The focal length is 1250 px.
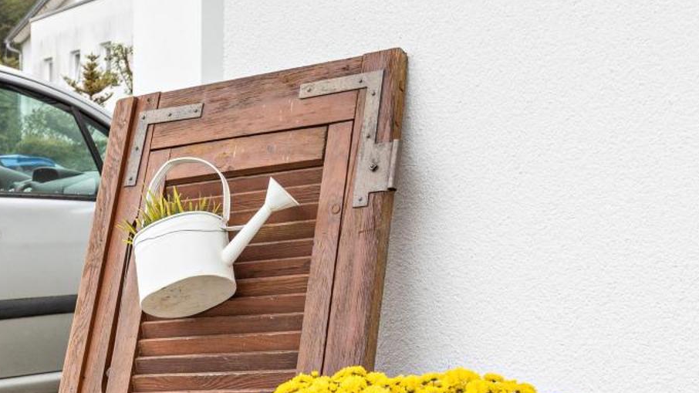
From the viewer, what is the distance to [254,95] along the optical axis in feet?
10.3

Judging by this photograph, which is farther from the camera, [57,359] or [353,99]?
[57,359]

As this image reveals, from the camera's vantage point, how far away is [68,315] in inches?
215

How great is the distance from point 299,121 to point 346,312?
1.73ft

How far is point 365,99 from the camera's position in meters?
2.90

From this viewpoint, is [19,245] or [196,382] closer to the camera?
[196,382]

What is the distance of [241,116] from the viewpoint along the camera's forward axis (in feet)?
10.3

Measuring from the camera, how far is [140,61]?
1677 cm

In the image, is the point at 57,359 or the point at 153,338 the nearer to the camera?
the point at 153,338

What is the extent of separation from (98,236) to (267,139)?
1.88 feet

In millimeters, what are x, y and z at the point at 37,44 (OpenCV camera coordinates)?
(-6952, -3373, 28160)

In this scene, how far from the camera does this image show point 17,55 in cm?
3941

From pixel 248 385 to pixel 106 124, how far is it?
10.2ft

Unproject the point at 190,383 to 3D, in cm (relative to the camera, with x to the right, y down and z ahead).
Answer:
(-38, 44, 294)

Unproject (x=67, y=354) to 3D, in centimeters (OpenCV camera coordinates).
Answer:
(-72, 40, 318)

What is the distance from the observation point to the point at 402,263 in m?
2.91

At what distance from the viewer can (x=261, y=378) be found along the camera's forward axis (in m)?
2.82

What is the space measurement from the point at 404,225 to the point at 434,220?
0.10 m

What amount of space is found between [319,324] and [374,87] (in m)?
0.57

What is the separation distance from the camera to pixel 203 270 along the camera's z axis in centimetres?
283

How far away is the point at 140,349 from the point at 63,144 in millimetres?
2830
